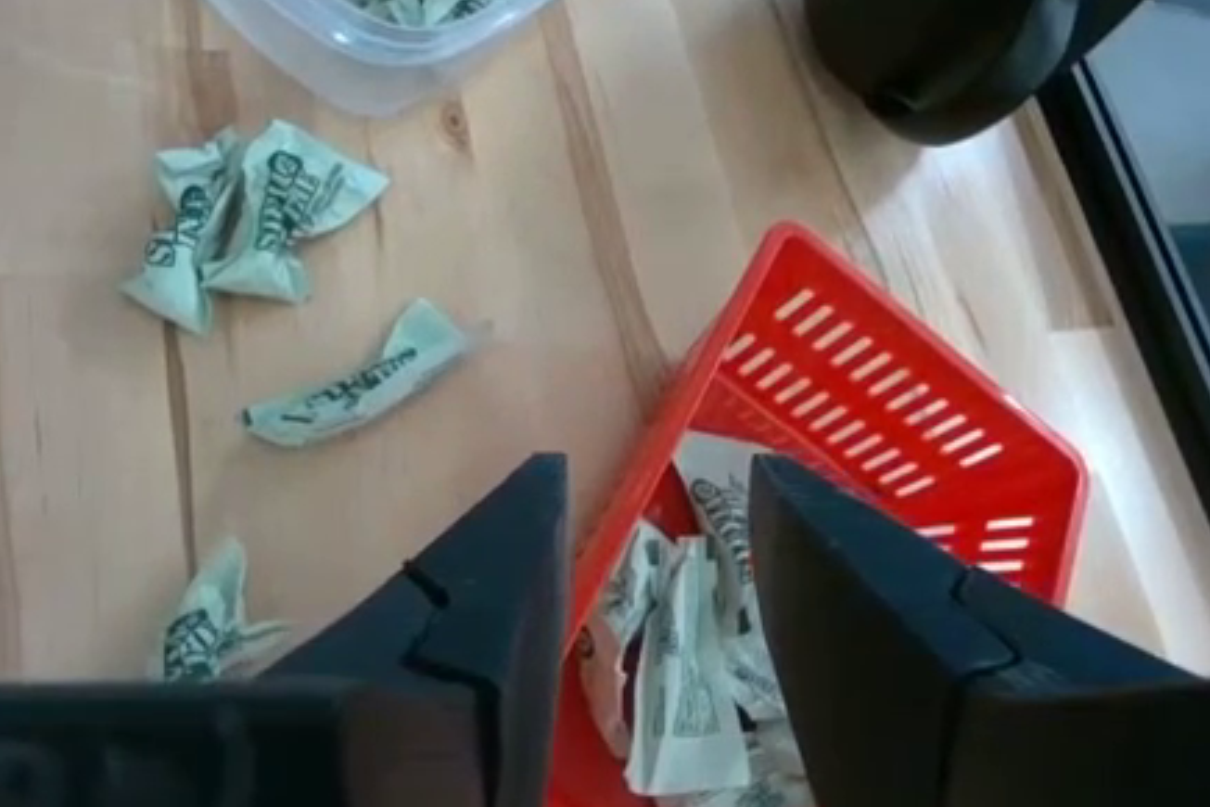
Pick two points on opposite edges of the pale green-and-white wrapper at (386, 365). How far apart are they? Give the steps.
True size ≈ 5.5 cm
Edges: (268, 440), (452, 324)
Size in pixels = √((452 − 268)² + (440 − 324)²) = 218 px
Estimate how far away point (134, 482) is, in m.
0.199
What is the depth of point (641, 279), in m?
0.276
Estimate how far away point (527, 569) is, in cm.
7.6
